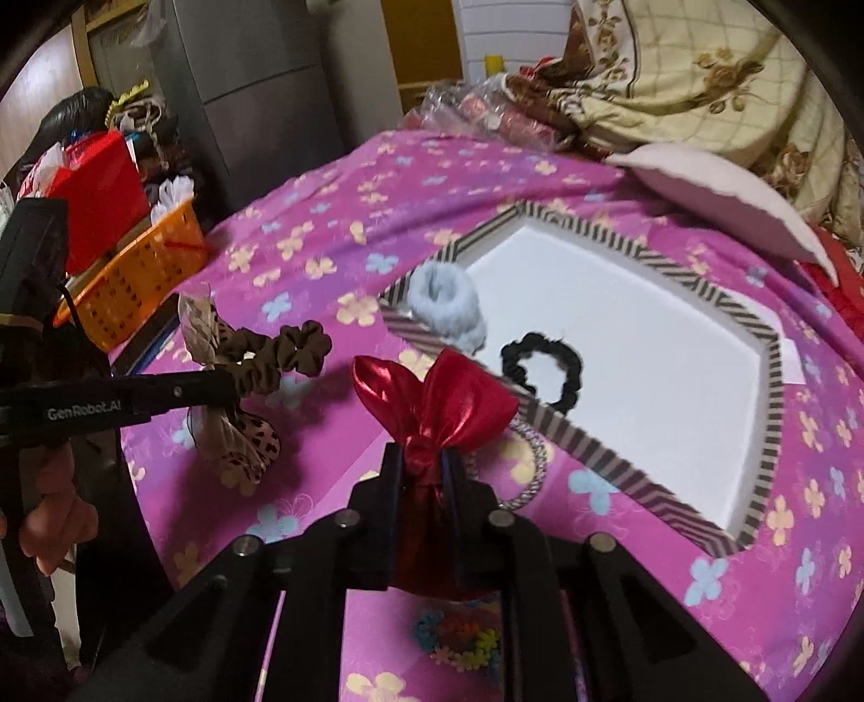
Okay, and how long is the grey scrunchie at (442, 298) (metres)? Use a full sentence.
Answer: The physical length of the grey scrunchie at (442, 298) comes to roughly 0.074 m.
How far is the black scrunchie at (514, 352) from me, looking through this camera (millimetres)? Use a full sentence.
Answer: The distance between the lens and the black scrunchie at (514, 352) is 234 mm.
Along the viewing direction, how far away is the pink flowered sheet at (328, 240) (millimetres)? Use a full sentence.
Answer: Looking through the camera, the pink flowered sheet at (328, 240) is about 396 mm away.
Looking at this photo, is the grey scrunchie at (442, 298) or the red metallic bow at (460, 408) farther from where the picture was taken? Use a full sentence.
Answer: As for the grey scrunchie at (442, 298) and the red metallic bow at (460, 408), the farther away is the grey scrunchie.
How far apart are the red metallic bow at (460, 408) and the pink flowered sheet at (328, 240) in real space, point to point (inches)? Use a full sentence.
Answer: Measured in 3D, the distance from the red metallic bow at (460, 408) to the pink flowered sheet at (328, 240) is 13.8 in.
